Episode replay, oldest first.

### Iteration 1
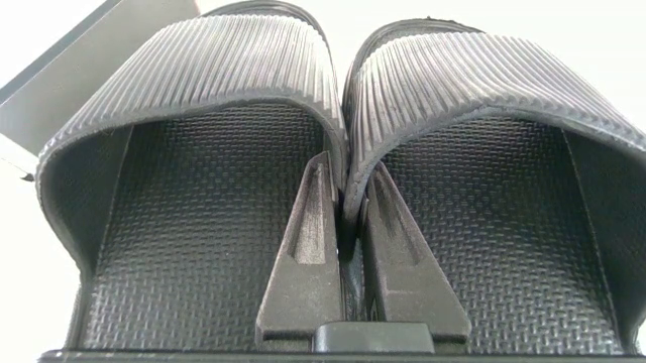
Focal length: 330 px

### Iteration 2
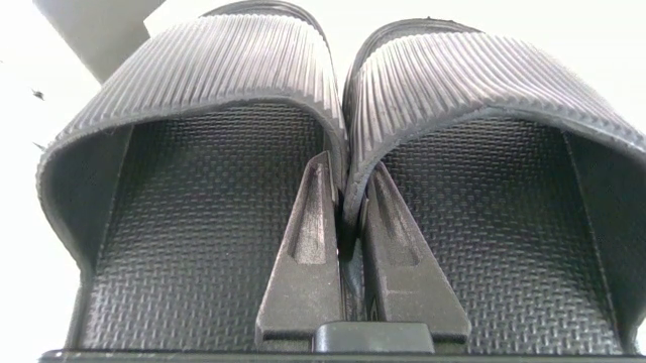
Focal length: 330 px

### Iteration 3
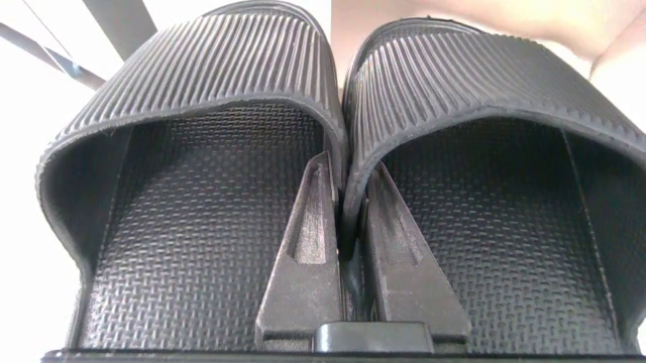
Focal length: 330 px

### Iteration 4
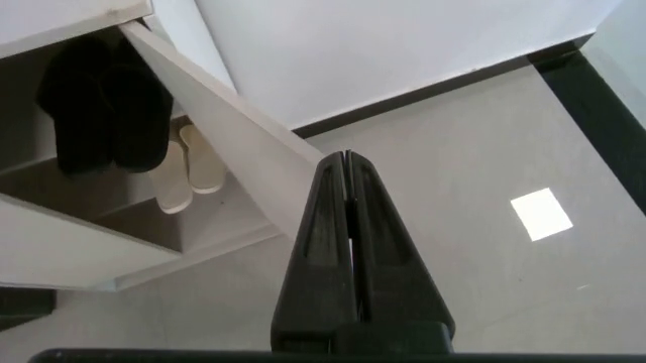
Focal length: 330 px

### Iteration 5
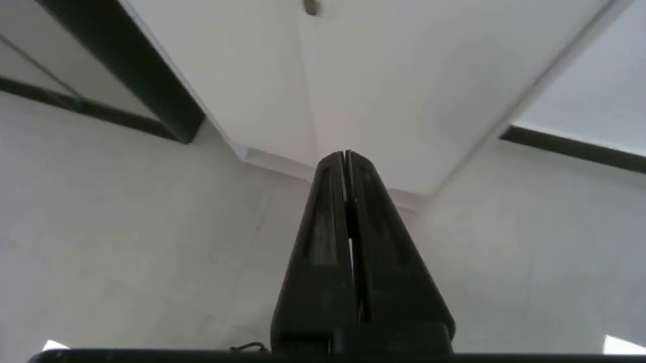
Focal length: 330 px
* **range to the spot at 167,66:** 0.859 meters
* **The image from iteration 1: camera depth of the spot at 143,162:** 0.117 meters
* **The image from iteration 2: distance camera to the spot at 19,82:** 0.476 meters
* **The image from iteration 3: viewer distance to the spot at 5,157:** 0.882 meters
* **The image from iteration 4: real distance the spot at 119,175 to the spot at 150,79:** 0.325 meters
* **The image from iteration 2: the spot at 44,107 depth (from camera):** 0.508 meters
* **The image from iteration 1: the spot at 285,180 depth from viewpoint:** 0.117 meters
